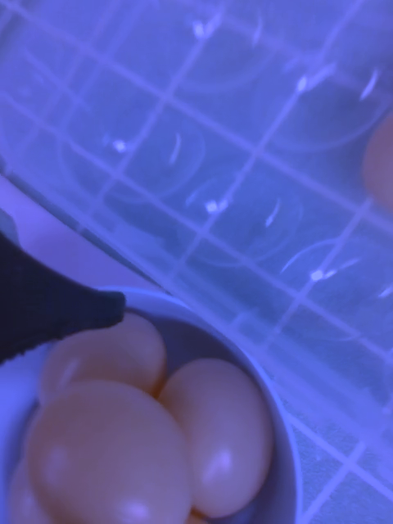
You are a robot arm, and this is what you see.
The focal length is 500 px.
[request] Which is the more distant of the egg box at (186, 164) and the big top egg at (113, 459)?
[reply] The egg box.
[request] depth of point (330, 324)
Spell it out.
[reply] Nineteen centimetres.
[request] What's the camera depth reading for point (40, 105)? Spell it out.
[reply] Twenty-four centimetres.
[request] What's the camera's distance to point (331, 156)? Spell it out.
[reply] Twenty centimetres.
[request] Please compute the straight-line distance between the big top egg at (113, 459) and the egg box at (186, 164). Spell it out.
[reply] Twelve centimetres.
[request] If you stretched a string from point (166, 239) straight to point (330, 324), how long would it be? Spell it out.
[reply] Eight centimetres.
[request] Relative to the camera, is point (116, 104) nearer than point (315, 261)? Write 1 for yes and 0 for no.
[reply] 0
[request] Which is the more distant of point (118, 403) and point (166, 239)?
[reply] Point (166, 239).
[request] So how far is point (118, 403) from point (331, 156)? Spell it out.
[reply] Twelve centimetres.
